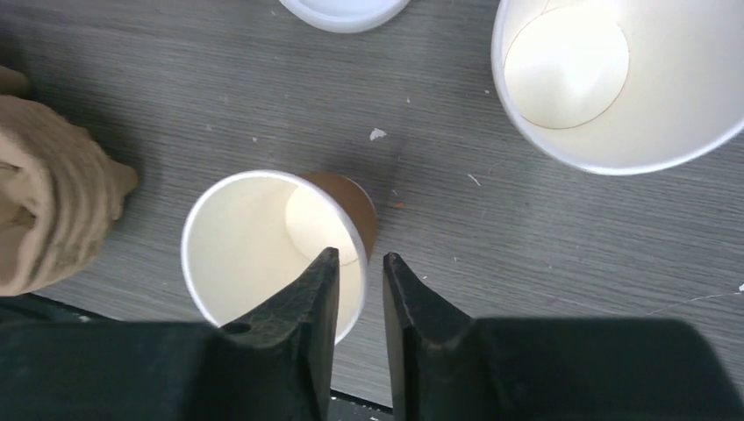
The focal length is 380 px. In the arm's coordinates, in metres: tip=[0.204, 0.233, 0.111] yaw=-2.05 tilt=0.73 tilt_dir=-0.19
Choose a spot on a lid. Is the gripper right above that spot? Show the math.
Lid: at (345, 17)
Spot straight below the gripper: (364, 255)
Gap right in the image ≈ -0.026 m
Gap up in the image ≈ 0.111 m
Image right, in the arm's axes = (cos(yaw), sin(yaw)) = (cos(-2.05), sin(-2.05)) = (-0.461, -0.887)
Image up, in the arm's axes = (-sin(yaw), cos(yaw)) = (0.887, -0.461)
Move = gap right * image right + gap up * image up = -0.026 * (-0.461, -0.887) + 0.111 * (0.887, -0.461) = (0.110, -0.028) m
Target = tip + move = (0.204, 0.233) + (0.110, -0.028) = (0.314, 0.205) m
Distance to move = sqrt(0.110^2 + (-0.028)^2) = 0.114 m
Lined up (within 0.02 m)? 0.114 >= 0.02, so no
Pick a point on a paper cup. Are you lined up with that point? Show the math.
Paper cup: at (269, 217)
Spot straight below the gripper: (364, 255)
Gap right in the image ≈ -0.078 m
Gap up in the image ≈ 0.001 m
Image right, in the arm's axes = (cos(yaw), sin(yaw)) = (cos(-2.05), sin(-2.05)) = (-0.461, -0.887)
Image up, in the arm's axes = (-sin(yaw), cos(yaw)) = (0.887, -0.461)
Move = gap right * image right + gap up * image up = -0.078 * (-0.461, -0.887) + 0.001 * (0.887, -0.461) = (0.037, 0.069) m
Target = tip + move = (0.204, 0.233) + (0.037, 0.069) = (0.241, 0.302) m
Distance to move = sqrt(0.037^2 + 0.069^2) = 0.078 m
Lined up (within 0.02 m)? 0.078 >= 0.02, so no
